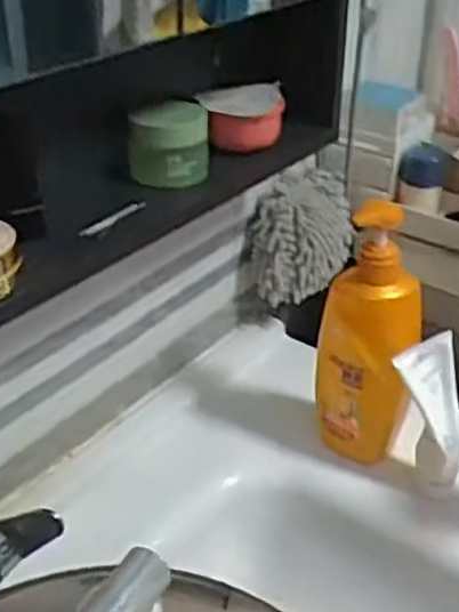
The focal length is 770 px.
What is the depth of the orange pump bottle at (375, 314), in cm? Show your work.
Endpoints: (397, 205), (345, 457)
Actual size ≈ 23.5 cm
Size in pixels = √((397 - 345)² + (457 - 205)²) = 257 px
Depth = focal length · actual size / size in pixels = 770 · 23.5 / 257 = 70.4 cm
